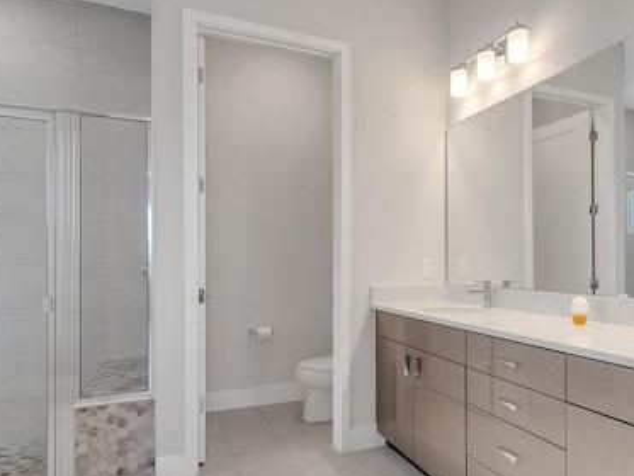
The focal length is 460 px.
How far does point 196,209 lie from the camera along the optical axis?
2.45 meters

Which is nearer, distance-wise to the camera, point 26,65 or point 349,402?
point 349,402

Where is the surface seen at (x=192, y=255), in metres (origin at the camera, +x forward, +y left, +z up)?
(2.44, 0.61, -0.09)

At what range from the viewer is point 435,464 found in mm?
2091

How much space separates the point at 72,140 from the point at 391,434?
238cm

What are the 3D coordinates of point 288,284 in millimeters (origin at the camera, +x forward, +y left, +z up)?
(3759, 212, -379)

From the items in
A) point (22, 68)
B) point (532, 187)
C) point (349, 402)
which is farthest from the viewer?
point (22, 68)

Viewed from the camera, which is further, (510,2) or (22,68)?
(22,68)

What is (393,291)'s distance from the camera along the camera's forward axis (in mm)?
2761

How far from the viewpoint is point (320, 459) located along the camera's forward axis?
255 cm

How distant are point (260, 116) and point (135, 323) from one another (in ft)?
5.94

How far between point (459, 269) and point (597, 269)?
0.95 meters

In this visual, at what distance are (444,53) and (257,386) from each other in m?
2.75

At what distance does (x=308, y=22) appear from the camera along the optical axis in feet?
8.85

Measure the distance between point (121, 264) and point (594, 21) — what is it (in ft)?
8.95

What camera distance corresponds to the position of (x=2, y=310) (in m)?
2.87

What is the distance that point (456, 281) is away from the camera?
9.20ft

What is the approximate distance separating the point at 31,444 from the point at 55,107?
1787mm

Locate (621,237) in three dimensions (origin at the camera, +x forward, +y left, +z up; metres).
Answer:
(1.77, -1.25, 0.00)

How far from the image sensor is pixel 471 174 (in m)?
2.69

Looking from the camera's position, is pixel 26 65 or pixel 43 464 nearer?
pixel 43 464

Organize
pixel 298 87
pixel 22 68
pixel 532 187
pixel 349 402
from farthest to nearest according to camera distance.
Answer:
pixel 298 87 > pixel 22 68 > pixel 349 402 > pixel 532 187

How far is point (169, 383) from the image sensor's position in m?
2.40
